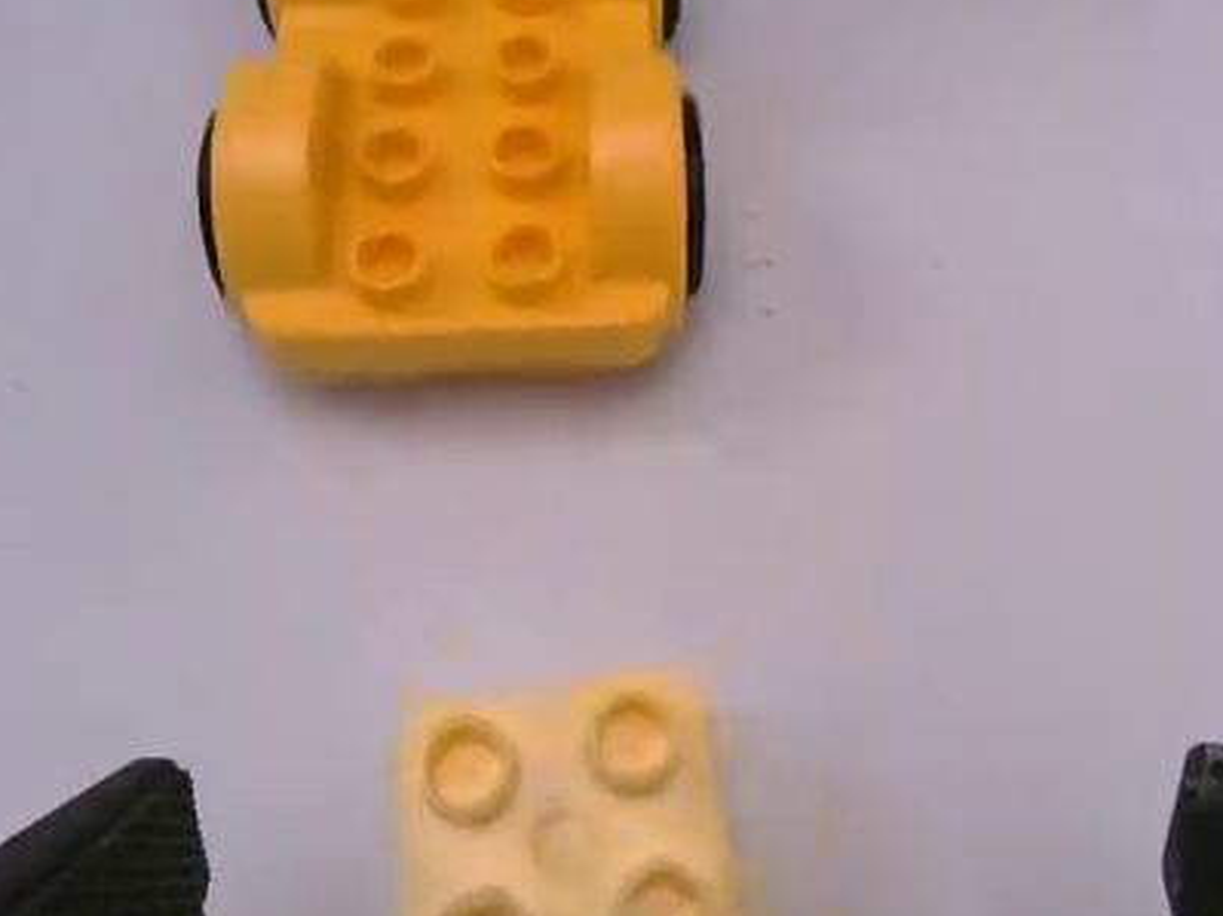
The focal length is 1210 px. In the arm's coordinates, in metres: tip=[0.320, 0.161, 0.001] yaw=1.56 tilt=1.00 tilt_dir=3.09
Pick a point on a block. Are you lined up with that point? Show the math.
Block: at (574, 905)
Going straight down, the gripper lands at: (668, 867)
Offset right in the image ~ -0.008 m
Offset up in the image ~ -0.003 m
Image right, in the arm's axes = (cos(yaw), sin(yaw)) = (cos(1.56), sin(1.56)) = (0.011, 1.000)
Image up, in the arm's axes = (-sin(yaw), cos(yaw)) = (-1.000, 0.011)
Move = offset right * image right + offset up * image up = -0.008 * (0.011, 1.000) + (-0.003) * (-1.000, 0.011) = (0.003, -0.008) m
New position = tip + move = (0.320, 0.161) + (0.003, -0.008) = (0.323, 0.153) m
Length of the move = sqrt(0.003**2 + (-0.008)**2) = 0.009 m
Lined up (within 0.02 m)? 0.009 < 0.02, so yes
